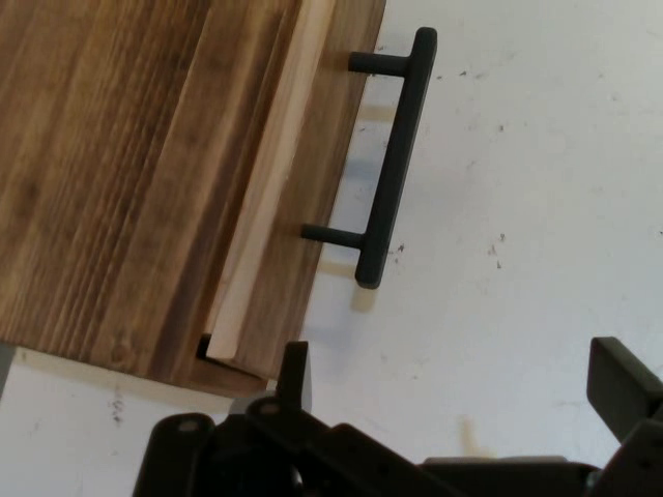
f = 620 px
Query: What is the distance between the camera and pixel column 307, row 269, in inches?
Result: 17.2 inches.
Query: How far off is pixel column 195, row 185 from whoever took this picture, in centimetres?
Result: 34.6 centimetres.
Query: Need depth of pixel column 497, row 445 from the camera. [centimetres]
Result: 39.9 centimetres.
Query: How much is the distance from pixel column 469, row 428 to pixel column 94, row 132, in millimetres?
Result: 296 millimetres.
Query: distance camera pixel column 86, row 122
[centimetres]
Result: 37.7 centimetres.
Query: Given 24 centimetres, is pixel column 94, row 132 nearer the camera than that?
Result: Nope.
